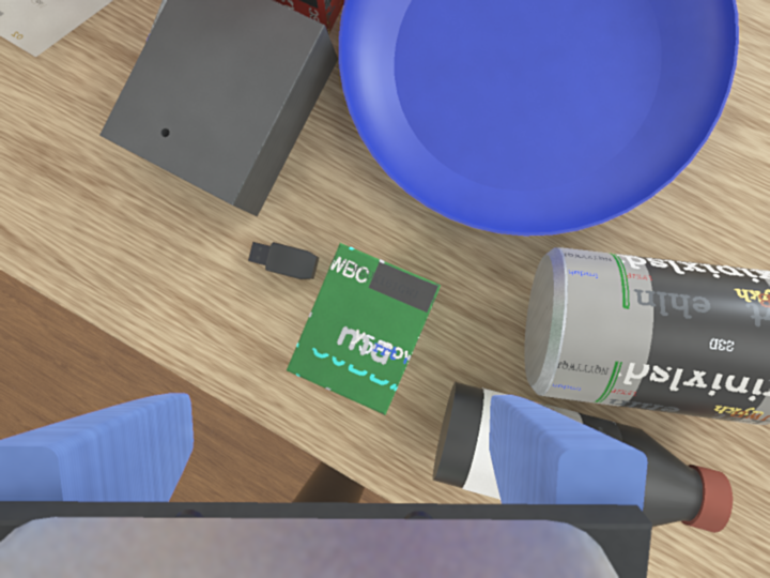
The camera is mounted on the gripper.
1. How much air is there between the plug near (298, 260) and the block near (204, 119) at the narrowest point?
1.5 centimeters
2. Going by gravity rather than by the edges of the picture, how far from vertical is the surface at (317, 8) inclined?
14°
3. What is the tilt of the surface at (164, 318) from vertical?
90°
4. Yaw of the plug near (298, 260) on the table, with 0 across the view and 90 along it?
14°
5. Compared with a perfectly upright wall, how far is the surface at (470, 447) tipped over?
88°
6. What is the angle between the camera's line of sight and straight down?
6°
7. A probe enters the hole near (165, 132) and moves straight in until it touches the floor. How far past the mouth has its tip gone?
0.7 centimeters
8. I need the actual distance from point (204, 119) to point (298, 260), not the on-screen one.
9.0 centimeters
